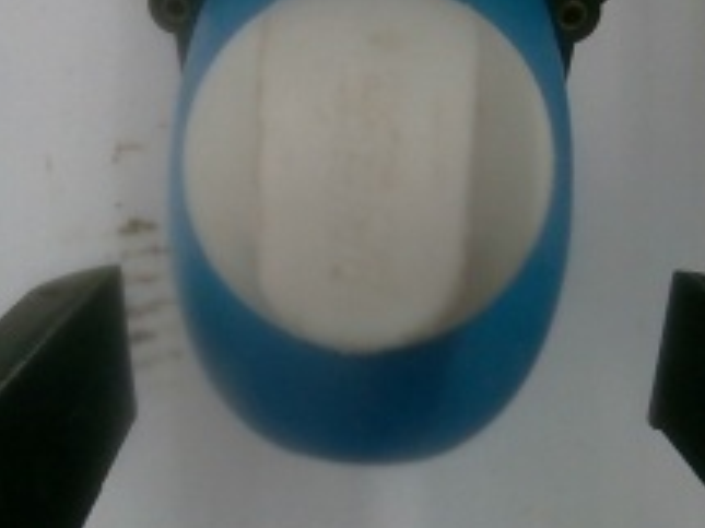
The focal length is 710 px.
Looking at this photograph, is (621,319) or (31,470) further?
(621,319)

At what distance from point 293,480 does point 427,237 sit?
8.86 inches

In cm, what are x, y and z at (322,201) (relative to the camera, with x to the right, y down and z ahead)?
(-0.3, -0.7, 7.8)

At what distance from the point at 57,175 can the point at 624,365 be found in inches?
9.59

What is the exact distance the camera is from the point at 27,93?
299 mm

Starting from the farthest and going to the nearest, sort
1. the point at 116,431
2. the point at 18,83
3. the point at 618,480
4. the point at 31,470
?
the point at 18,83 > the point at 618,480 > the point at 116,431 > the point at 31,470

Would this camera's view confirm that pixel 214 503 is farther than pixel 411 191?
Yes

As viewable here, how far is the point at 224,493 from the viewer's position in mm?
283

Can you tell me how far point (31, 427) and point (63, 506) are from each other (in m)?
0.013

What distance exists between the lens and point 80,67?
0.299 m

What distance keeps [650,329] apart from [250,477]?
0.552ft

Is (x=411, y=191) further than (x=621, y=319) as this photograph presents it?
No

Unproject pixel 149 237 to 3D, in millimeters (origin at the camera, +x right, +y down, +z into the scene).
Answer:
(-85, -11, 293)

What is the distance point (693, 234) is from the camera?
28.3cm

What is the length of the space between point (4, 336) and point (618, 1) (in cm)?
27.9

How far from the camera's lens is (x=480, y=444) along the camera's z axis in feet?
0.920

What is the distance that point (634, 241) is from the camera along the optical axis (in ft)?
0.931

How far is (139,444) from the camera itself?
0.286 metres

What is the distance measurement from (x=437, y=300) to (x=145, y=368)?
232mm

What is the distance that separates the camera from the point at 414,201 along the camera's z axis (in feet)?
0.257

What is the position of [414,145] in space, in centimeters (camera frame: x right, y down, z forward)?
(0.7, -1.3, 7.8)

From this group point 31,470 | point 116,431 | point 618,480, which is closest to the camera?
point 31,470

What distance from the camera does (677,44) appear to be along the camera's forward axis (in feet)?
0.945
